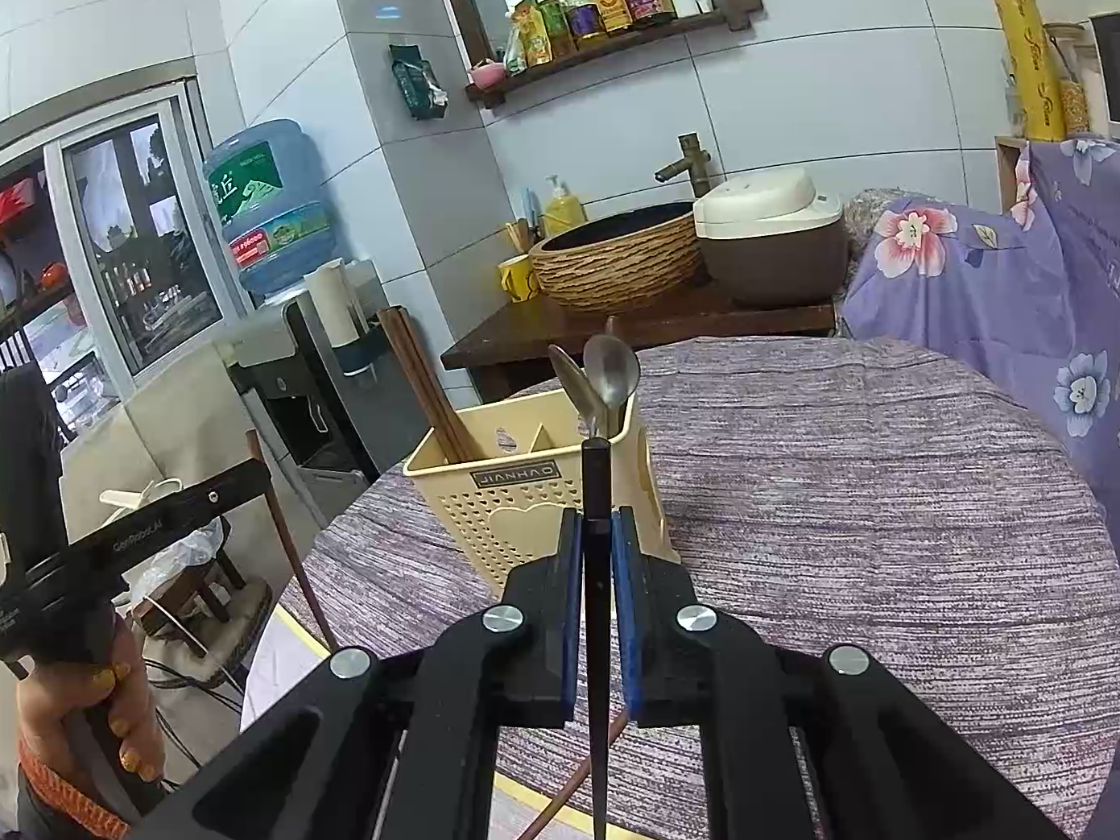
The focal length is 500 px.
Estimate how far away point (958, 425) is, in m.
0.359
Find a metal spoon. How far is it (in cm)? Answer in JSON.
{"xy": [609, 362], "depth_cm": 27.5}
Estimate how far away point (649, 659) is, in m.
0.071
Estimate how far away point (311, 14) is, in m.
0.746
